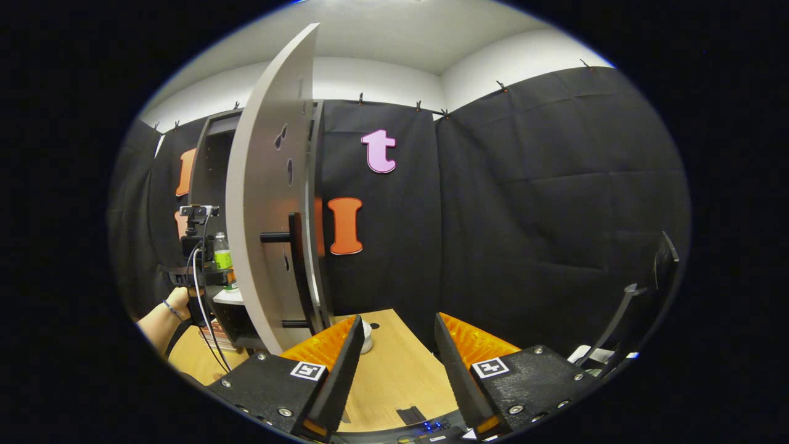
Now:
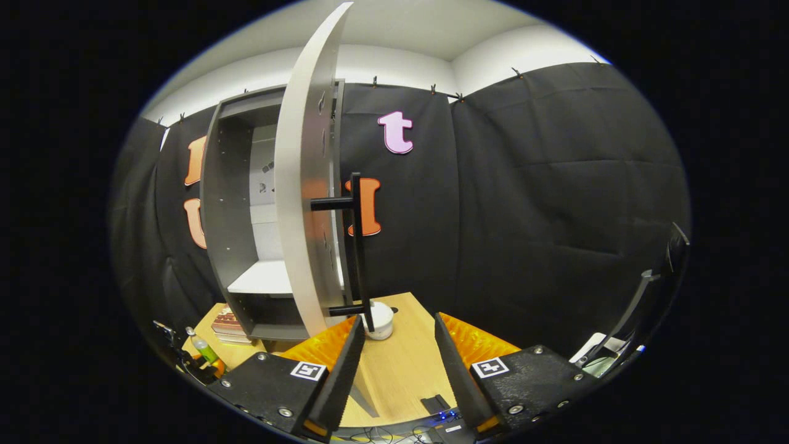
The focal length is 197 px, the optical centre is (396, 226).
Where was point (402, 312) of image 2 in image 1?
[383, 328]
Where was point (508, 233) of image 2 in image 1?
[489, 251]
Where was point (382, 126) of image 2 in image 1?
[365, 145]
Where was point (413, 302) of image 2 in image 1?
[394, 318]
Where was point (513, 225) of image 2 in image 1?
[493, 242]
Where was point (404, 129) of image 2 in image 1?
[387, 148]
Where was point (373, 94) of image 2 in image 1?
[358, 112]
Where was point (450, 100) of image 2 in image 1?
[435, 117]
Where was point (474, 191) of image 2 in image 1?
[456, 209]
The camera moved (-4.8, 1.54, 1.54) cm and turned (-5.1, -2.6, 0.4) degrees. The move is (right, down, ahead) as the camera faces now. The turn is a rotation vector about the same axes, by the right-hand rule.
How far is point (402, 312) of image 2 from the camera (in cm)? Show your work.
Same point in image 1: (383, 328)
Lens distortion: too large to triangulate
Estimated depth ≈ 84.0 cm
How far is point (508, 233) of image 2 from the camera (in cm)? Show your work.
Same point in image 1: (489, 251)
Lens distortion: too large to triangulate
Estimated depth ≈ 80.5 cm
